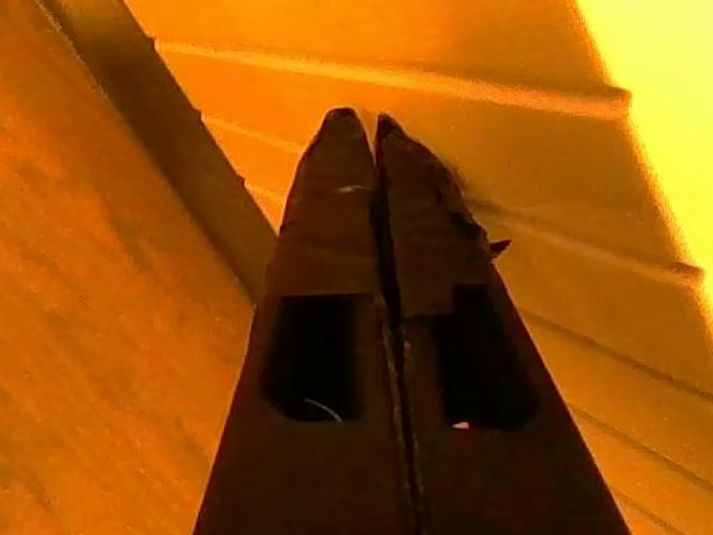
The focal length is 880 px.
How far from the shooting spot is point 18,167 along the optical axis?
459mm

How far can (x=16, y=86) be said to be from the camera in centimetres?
44.9

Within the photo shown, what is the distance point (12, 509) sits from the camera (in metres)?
0.503

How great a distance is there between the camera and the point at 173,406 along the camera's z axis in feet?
1.772

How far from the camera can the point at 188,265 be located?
523 millimetres

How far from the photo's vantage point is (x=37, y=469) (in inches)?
19.89

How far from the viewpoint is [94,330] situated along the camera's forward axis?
0.503 metres
